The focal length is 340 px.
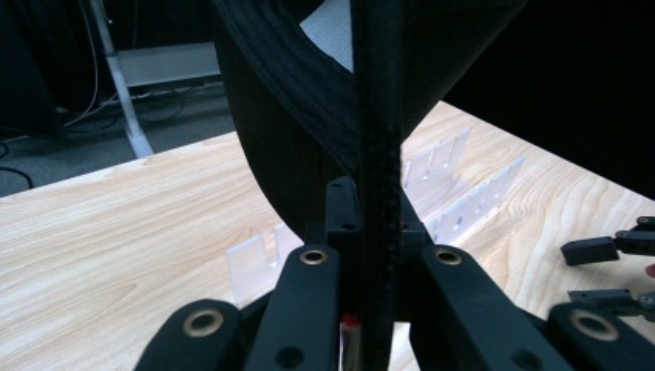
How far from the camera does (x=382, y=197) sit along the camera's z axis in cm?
6.1

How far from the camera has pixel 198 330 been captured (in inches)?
2.24

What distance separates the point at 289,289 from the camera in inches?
2.52

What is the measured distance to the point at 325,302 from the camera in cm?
6.1

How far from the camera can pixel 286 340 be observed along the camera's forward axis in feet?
0.170

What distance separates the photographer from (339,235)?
81 millimetres

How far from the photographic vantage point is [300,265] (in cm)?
7.2

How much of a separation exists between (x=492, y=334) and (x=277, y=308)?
36 millimetres

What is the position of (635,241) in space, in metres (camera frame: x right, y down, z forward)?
(0.346, 0.063, 0.374)

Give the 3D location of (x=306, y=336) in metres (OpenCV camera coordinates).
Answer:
(-0.003, 0.024, 0.053)

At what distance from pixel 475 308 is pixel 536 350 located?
0.011 metres

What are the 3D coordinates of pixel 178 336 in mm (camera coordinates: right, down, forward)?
(-24, 25, 55)

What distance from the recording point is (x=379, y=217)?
0.203 ft

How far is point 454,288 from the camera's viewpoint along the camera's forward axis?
0.215 ft
